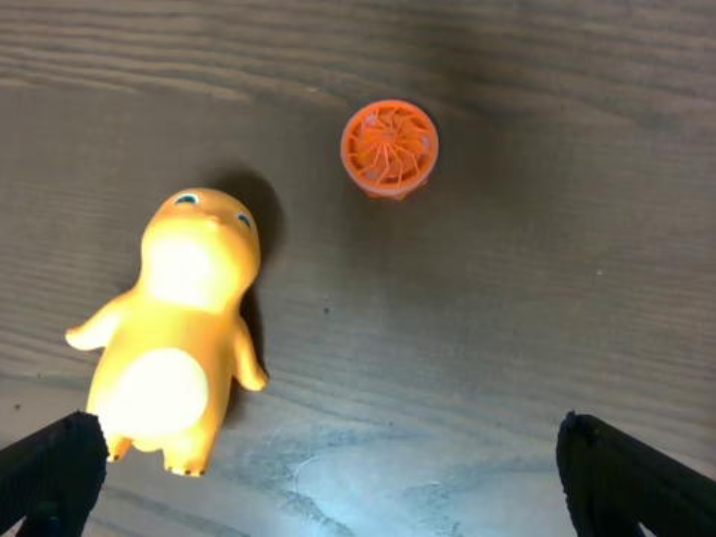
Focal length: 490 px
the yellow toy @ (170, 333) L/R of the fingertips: left
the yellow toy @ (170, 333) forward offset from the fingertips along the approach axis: 5 in
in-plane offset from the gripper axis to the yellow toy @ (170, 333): 3 in to the left; 2 in down
